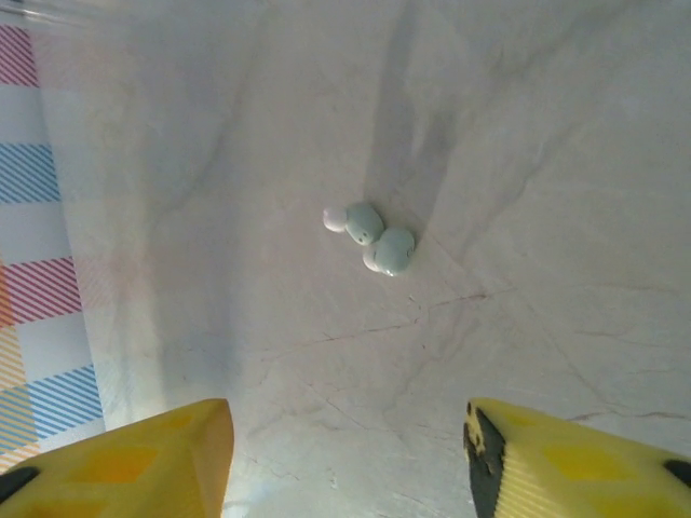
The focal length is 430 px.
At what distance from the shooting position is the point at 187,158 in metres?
0.321

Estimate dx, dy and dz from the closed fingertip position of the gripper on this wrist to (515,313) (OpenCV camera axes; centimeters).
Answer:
(6.4, -1.5, 6.7)

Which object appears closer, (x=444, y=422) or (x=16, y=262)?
(x=444, y=422)

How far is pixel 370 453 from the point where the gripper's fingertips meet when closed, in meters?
0.152

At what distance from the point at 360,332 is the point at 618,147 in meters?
0.138

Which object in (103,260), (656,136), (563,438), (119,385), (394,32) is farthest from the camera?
(119,385)

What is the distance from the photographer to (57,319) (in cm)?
64.4

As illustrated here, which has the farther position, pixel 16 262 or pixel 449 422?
pixel 16 262

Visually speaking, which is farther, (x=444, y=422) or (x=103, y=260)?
(x=103, y=260)

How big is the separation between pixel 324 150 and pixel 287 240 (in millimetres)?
60

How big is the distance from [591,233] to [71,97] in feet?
1.867

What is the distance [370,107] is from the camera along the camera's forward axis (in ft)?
0.630

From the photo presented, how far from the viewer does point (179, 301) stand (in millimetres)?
371

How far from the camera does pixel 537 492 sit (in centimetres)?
6.1

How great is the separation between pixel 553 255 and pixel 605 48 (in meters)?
0.066

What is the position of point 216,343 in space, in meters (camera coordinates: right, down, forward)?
(-0.098, 0.066, 0.335)

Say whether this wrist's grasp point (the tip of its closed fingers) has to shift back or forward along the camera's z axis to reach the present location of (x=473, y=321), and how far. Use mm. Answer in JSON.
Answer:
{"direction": "forward", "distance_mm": 80}

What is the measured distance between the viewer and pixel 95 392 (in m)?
0.674

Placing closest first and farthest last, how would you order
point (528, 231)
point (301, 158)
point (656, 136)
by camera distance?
point (656, 136)
point (528, 231)
point (301, 158)

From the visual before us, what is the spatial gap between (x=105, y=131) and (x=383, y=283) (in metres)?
0.381

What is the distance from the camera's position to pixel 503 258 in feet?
0.523

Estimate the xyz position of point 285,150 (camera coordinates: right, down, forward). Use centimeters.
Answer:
(-3.1, -6.2, 23.9)

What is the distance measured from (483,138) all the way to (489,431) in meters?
0.113

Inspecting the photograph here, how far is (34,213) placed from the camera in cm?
63.0

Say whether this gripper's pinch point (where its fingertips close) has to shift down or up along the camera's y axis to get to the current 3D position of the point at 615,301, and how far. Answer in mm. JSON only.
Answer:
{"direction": "up", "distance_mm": 22}

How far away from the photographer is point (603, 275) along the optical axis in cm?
13.7

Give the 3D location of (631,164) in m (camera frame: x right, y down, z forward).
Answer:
(0.088, -0.029, 0.127)
